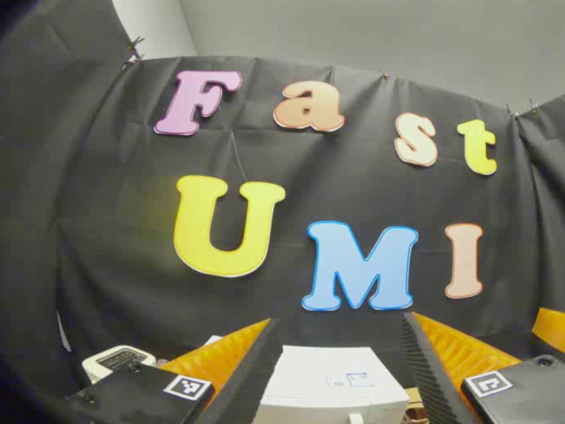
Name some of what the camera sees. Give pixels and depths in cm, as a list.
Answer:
- white microwave oven (327, 401): 35.5 cm

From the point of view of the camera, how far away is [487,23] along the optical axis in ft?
3.259

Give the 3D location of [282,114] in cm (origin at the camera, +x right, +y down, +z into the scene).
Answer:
(-1.2, -39.3, 88.6)

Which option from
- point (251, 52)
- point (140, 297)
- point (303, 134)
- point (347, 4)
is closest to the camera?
point (140, 297)

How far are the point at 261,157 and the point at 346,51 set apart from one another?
1754 millimetres

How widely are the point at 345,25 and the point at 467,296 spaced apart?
2.228m

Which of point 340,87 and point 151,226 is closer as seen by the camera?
point 151,226

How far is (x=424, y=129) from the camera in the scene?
34.78 inches

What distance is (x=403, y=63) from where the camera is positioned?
173.5 cm

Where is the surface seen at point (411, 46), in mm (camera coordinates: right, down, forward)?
(961, -1535, 1544)

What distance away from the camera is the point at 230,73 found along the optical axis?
3.024ft

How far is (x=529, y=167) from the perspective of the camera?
2.647 feet

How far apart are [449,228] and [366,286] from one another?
0.380 meters

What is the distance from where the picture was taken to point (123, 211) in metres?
0.752

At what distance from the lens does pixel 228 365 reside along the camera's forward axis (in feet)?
0.347

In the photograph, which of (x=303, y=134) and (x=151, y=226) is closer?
(x=151, y=226)

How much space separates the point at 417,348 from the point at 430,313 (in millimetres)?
814

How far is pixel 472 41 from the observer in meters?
1.233
